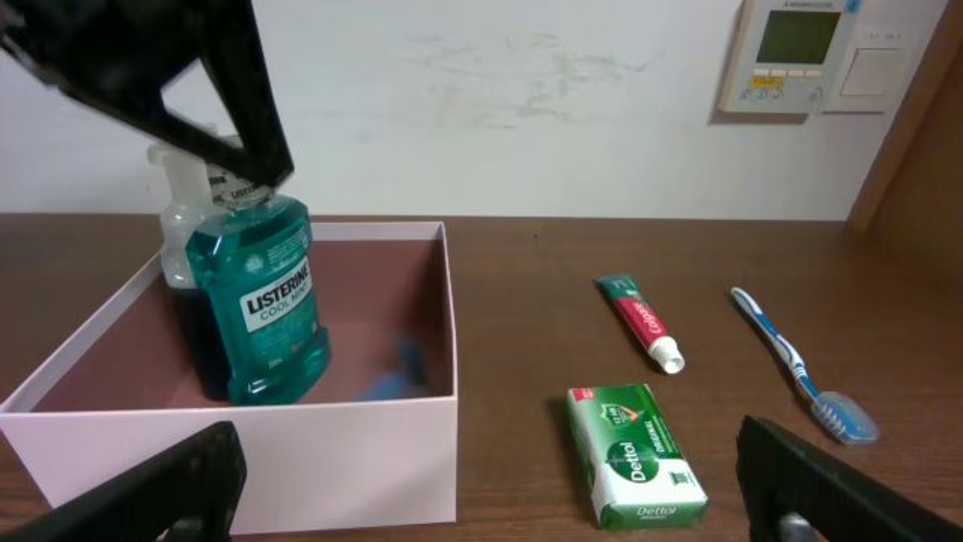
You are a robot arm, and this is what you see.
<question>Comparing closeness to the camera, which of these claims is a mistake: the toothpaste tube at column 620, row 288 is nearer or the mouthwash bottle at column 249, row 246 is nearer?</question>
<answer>The toothpaste tube is nearer.</answer>
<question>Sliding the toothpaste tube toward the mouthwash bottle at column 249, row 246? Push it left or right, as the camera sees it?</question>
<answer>Left.</answer>
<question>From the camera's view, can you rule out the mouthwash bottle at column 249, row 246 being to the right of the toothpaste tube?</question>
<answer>Yes.</answer>
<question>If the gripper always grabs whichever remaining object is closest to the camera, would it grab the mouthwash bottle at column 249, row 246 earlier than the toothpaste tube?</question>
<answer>Yes.</answer>
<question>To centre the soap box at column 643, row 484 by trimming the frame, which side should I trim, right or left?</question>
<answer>Left.</answer>
